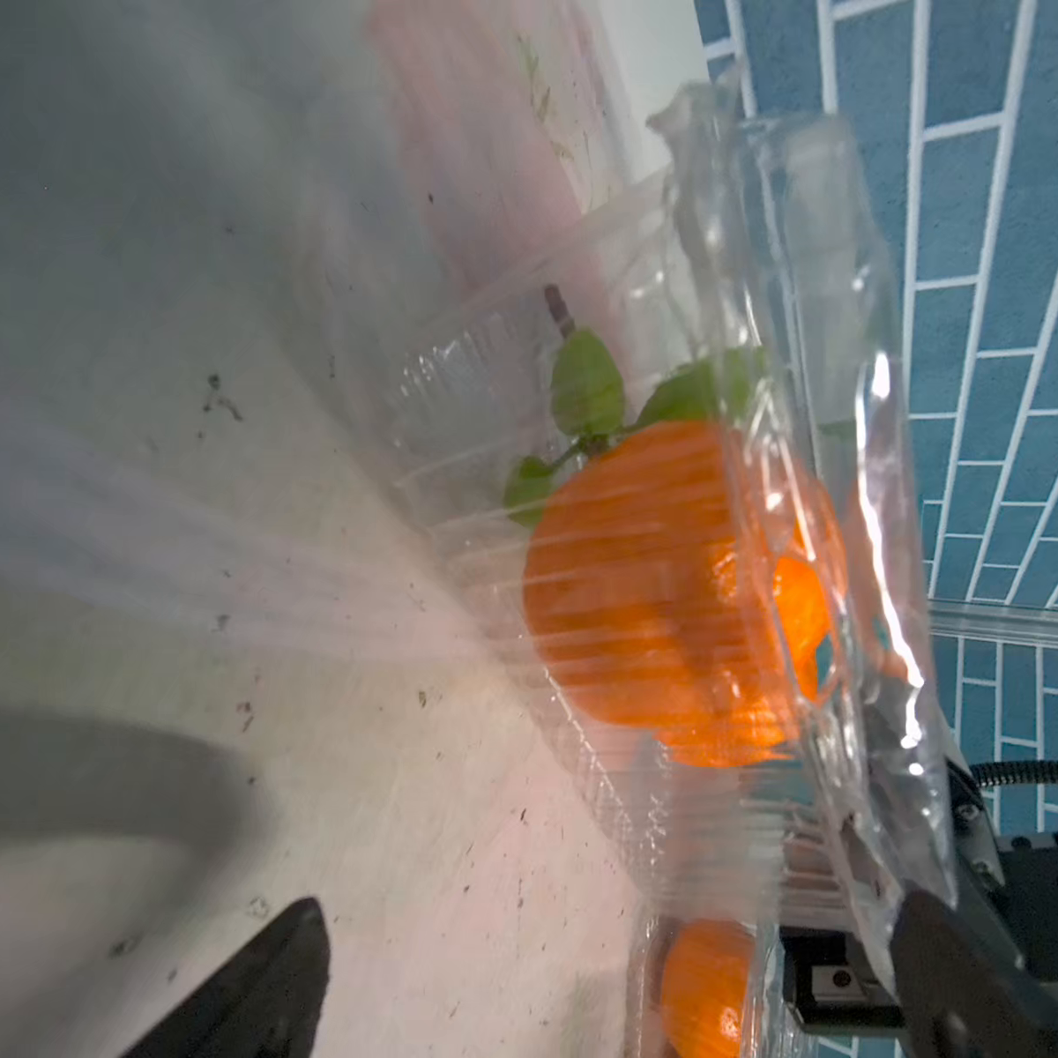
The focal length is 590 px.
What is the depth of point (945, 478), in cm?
54.6
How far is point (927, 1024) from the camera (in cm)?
8.2
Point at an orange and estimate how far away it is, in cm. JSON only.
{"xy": [710, 957], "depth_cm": 28.6}
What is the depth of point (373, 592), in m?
0.12
